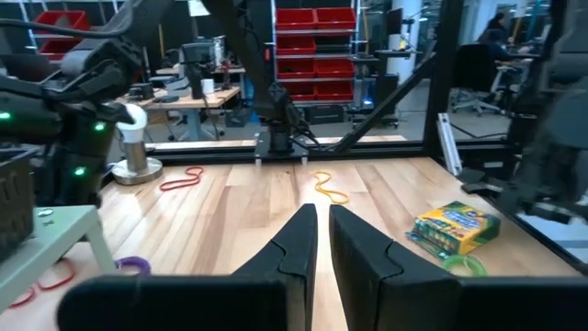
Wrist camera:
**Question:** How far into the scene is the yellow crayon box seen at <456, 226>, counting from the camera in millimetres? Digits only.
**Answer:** 405

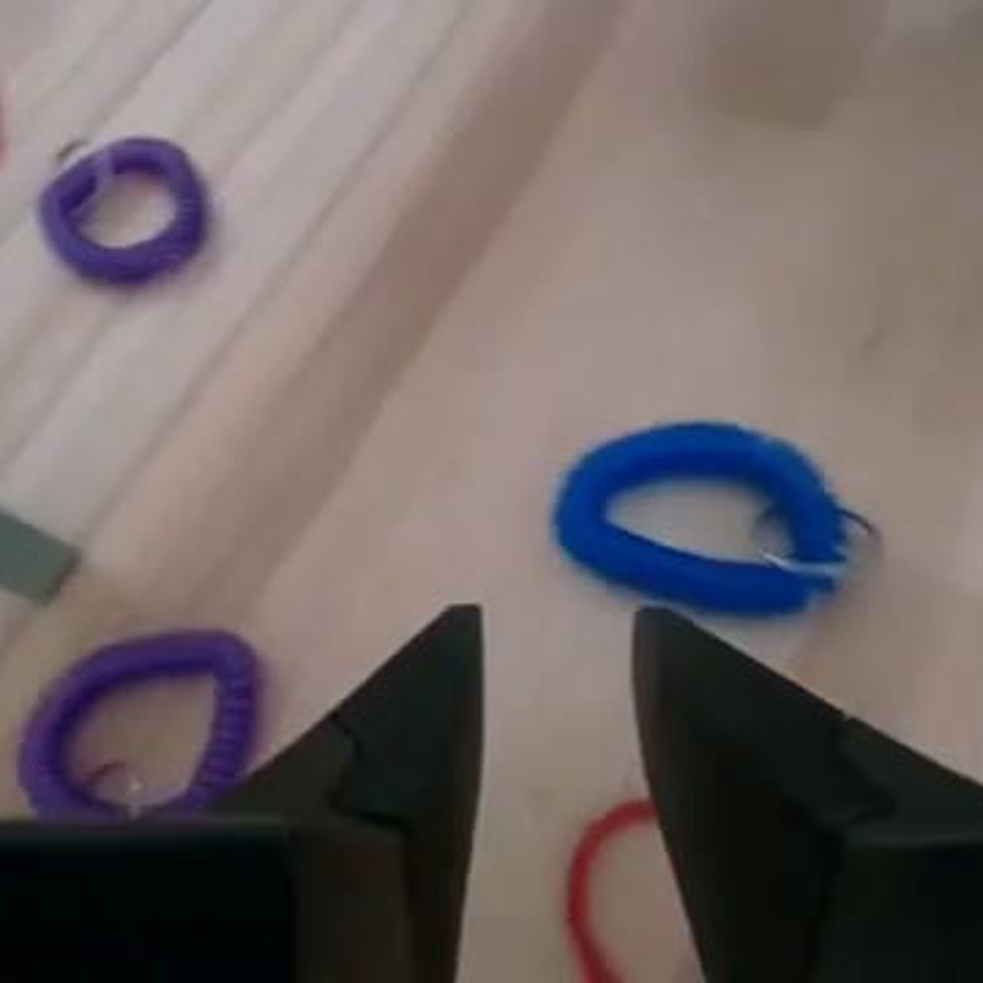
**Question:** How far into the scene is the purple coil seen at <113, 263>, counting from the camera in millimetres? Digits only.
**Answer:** 243

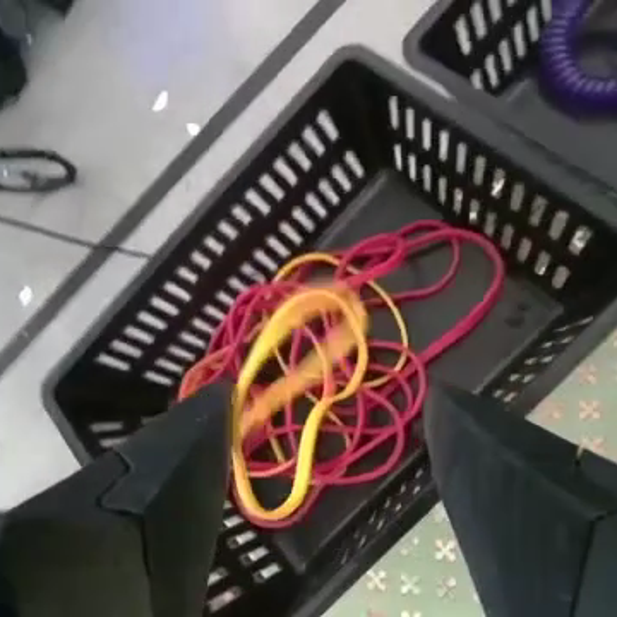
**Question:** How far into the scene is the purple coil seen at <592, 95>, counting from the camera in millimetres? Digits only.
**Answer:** 188

